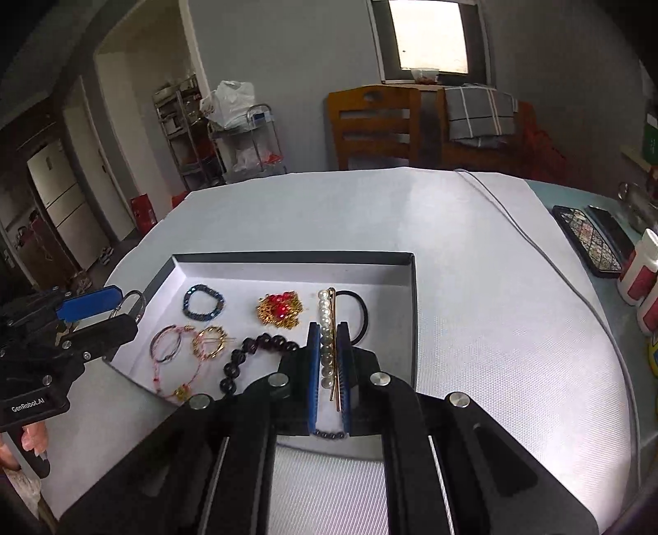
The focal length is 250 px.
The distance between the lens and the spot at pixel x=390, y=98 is 0.850 m.
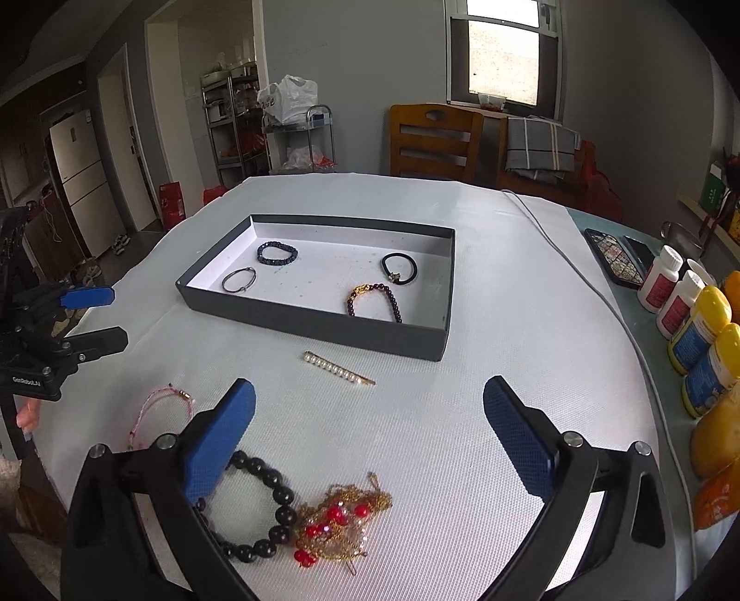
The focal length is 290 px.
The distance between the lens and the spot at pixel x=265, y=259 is 0.351 m.
